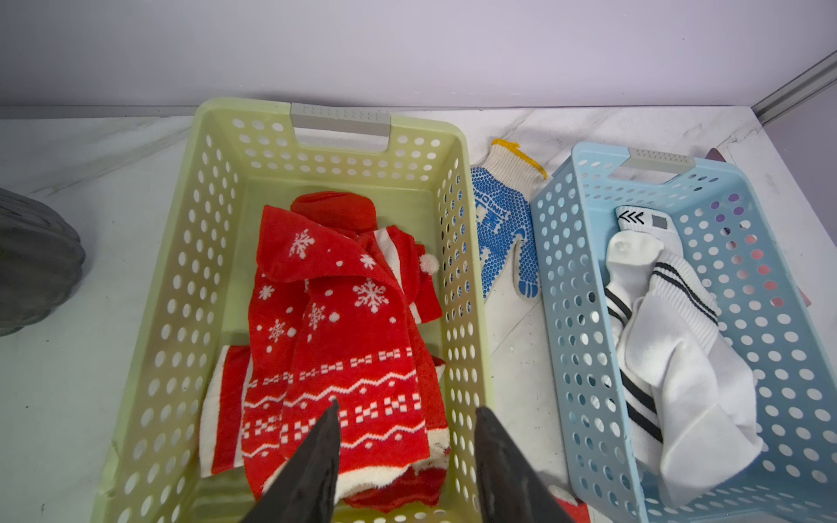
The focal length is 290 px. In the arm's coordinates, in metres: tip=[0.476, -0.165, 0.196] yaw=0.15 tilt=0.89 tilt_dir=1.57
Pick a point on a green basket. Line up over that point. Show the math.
Green basket: pixel (248, 168)
Going straight down, the gripper lands at: (387, 410)
Offset right in the picture ≈ -0.131 m
Offset up in the picture ≈ 0.192 m
Picture right, in the arm's axes = (cos(yaw), sin(yaw)) = (cos(0.15), sin(0.15)) = (0.989, 0.149)
Picture up, in the arm's axes = (-sin(yaw), cos(yaw)) = (-0.149, 0.989)
Move = offset right * picture right + offset up * picture up = -0.131 * (0.989, 0.149) + 0.192 * (-0.149, 0.989) = (-0.158, 0.170) m
New position = tip + move = (0.476, -0.165) + (-0.158, 0.170) = (0.318, 0.005) m
Length of the move = sqrt((-0.158)^2 + 0.170^2) = 0.232 m
Lined up before the move (within 0.02 m)? 0.232 >= 0.02, so no
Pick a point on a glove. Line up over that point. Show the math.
Glove: pixel (510, 175)
Going straight down, the gripper lands at: (387, 410)
Offset right in the picture ≈ 0.143 m
Offset up in the picture ≈ 0.224 m
Picture right, in the arm's axes = (cos(yaw), sin(yaw)) = (cos(0.15), sin(0.15)) = (0.989, 0.149)
Picture up, in the arm's axes = (-sin(yaw), cos(yaw)) = (-0.149, 0.989)
Move = offset right * picture right + offset up * picture up = 0.143 * (0.989, 0.149) + 0.224 * (-0.149, 0.989) = (0.108, 0.243) m
New position = tip + move = (0.476, -0.165) + (0.108, 0.243) = (0.584, 0.078) m
Length of the move = sqrt(0.108^2 + 0.243^2) = 0.266 m
Lined up before the move (within 0.02 m)? 0.266 >= 0.02, so no
